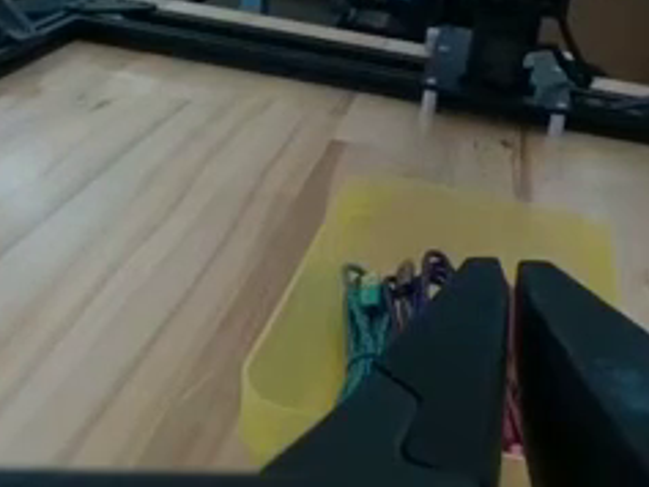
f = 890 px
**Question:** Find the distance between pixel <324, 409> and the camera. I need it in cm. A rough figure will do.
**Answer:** 39

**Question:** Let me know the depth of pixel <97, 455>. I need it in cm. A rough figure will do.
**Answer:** 35

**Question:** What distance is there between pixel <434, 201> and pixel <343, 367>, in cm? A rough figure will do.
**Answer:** 19

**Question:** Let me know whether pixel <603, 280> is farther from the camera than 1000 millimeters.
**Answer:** no

